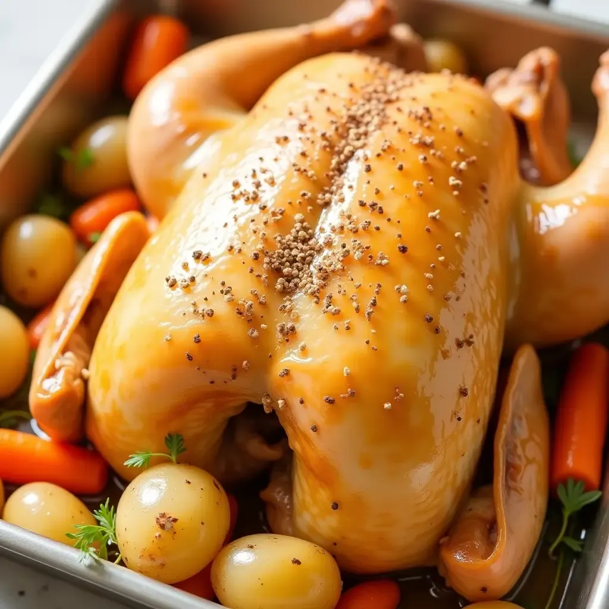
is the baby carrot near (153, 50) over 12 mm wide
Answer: yes
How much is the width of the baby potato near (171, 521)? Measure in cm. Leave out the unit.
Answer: 4.2
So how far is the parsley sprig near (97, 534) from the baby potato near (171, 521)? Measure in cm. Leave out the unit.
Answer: 3.7
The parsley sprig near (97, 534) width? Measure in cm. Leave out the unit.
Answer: 2.2
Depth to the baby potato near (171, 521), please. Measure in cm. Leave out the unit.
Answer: 44.8
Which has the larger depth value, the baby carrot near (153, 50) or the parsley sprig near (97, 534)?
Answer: baby carrot
